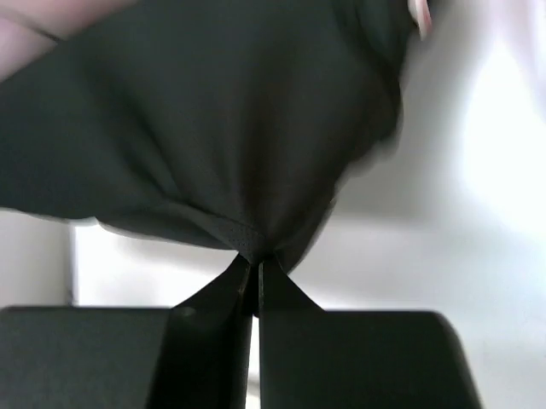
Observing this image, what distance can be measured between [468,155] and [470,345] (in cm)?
19.9

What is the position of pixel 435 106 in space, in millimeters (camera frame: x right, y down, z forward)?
(173, -111, 354)

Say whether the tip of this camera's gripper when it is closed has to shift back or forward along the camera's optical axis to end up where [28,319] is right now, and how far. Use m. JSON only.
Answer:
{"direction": "back", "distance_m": 0.117}

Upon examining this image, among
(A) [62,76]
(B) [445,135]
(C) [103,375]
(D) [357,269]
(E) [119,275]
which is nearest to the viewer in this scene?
(C) [103,375]

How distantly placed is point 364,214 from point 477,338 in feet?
0.572

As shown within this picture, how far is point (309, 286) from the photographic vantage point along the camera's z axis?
44.5 centimetres

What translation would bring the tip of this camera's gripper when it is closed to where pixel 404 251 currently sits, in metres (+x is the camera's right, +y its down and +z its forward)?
(0.156, 0.031, 0.229)

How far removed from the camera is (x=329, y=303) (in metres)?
0.431

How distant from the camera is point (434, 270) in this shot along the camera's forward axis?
0.362 m

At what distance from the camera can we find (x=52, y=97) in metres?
0.238

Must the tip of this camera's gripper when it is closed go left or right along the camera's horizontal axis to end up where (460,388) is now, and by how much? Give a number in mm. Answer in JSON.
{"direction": "right", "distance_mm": 23}

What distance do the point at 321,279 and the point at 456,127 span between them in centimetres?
23.7

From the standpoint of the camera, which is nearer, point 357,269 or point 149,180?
point 149,180

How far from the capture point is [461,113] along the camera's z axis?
34.1 cm

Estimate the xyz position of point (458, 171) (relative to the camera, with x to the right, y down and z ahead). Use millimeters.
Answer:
(193, -40, 345)

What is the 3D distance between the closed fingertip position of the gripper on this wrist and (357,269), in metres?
0.287

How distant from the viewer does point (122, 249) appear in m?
0.663

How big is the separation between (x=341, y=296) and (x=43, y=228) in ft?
2.573

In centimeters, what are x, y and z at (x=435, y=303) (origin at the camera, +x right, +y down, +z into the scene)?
(17.8, 10.3, 36.4)

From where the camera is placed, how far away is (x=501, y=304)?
33.1 cm

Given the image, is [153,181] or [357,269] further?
[357,269]

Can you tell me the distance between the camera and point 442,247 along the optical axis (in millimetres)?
357

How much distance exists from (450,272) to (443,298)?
0.031 m

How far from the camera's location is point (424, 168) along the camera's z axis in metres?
0.363

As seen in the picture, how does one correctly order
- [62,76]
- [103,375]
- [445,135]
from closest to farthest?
[103,375] < [62,76] < [445,135]

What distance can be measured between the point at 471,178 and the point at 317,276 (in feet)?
0.695

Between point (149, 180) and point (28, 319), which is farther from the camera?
point (149, 180)
